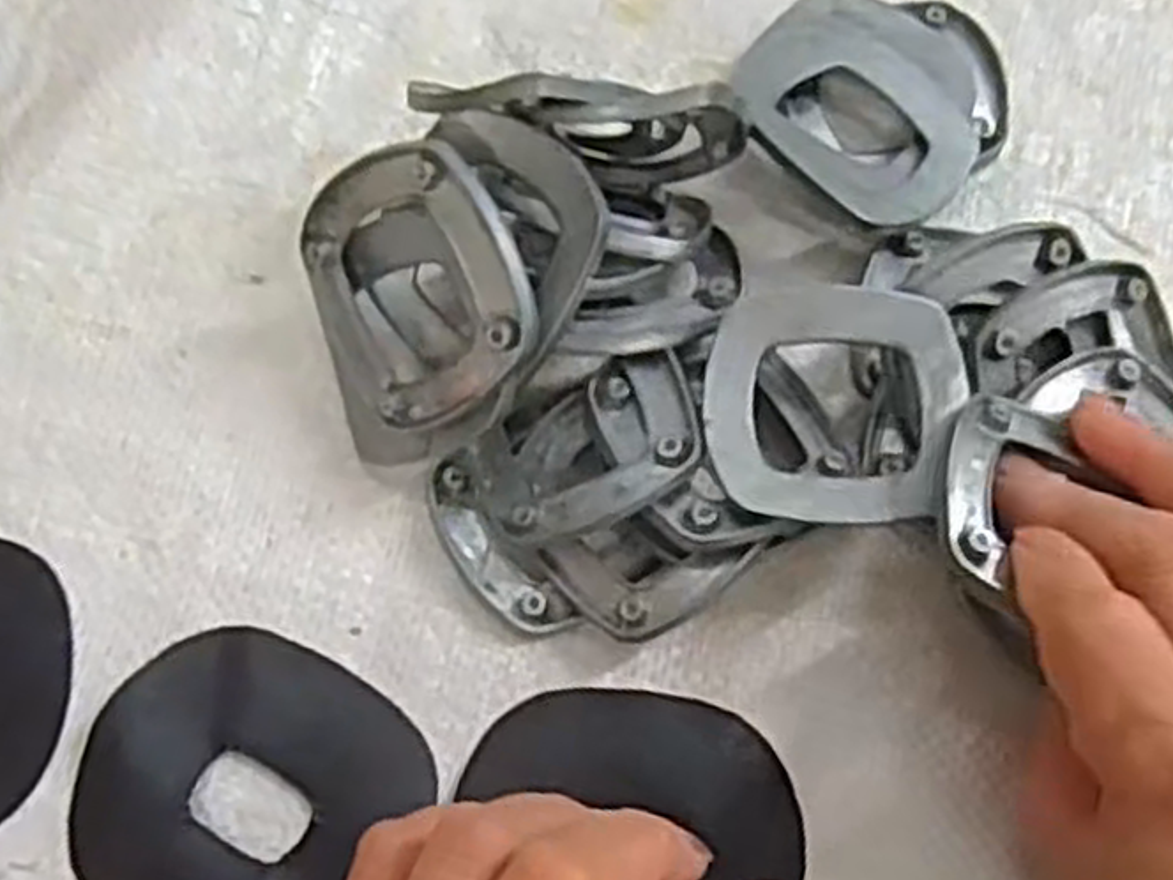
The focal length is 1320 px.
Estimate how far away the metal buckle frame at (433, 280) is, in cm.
31.0
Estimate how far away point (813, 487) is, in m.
0.300
